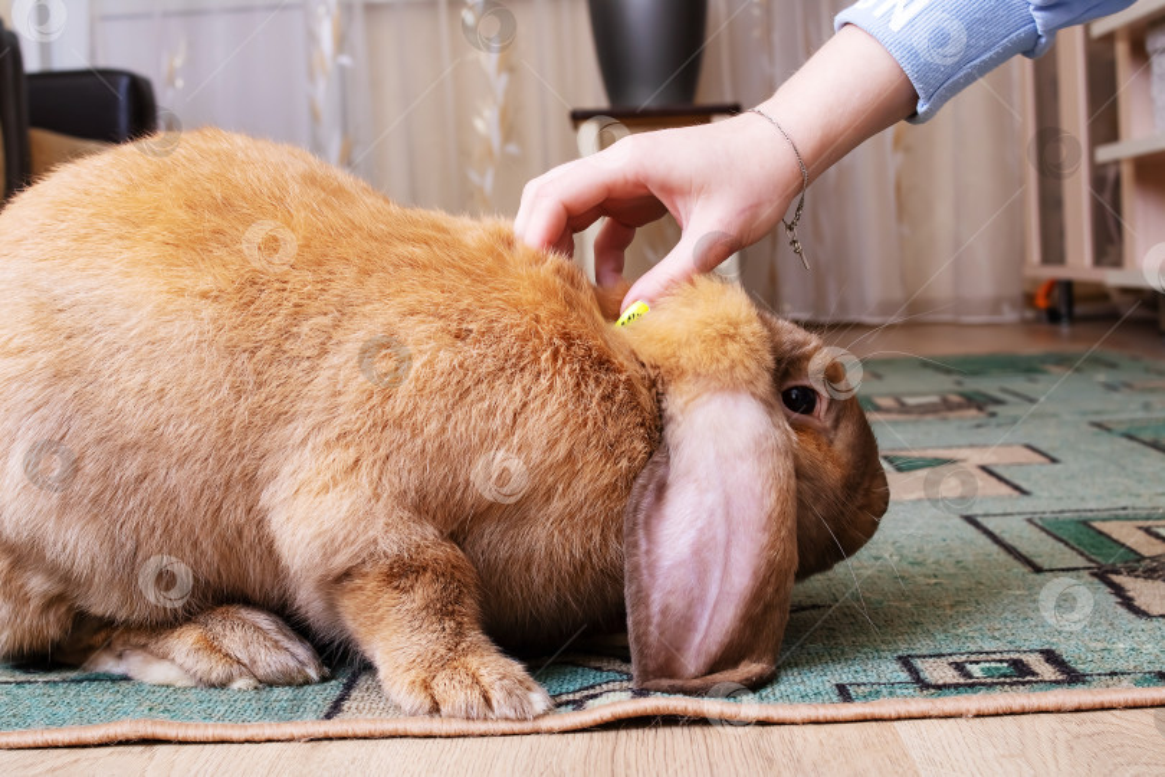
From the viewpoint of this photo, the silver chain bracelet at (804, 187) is 84 centimeters away.
